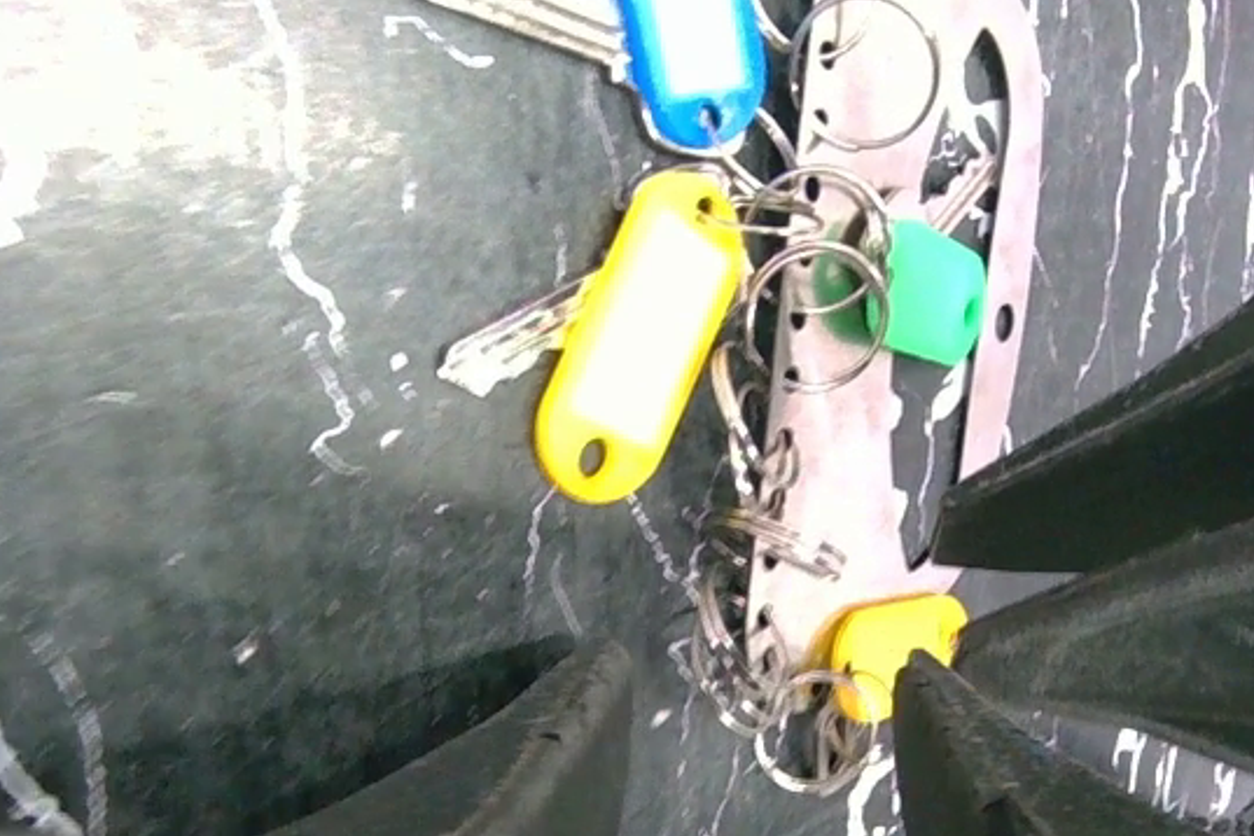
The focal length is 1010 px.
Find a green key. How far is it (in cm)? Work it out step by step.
Position in the image: (932, 262)
Edges: (933, 360), (937, 232)
Apparent span = sqrt((937 - 933)**2 + (360 - 232)**2) = 128 px
Real span ~ 2.5 cm
Distance = focal length * real span / apparent span = 1010 * 2.5 / 128 = 19.7 cm
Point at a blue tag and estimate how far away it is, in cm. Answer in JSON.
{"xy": [706, 64], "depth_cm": 14.0}
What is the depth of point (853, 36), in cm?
16.4
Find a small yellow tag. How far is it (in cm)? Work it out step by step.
Position in the image: (643, 328)
Edges: (569, 497), (709, 178)
Apparent span = sqrt((709 - 569)**2 + (497 - 178)**2) = 348 px
Real span ~ 5.0 cm
Distance = focal length * real span / apparent span = 1010 * 5.0 / 348 = 14.5 cm
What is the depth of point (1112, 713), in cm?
14.2
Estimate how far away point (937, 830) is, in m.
0.112
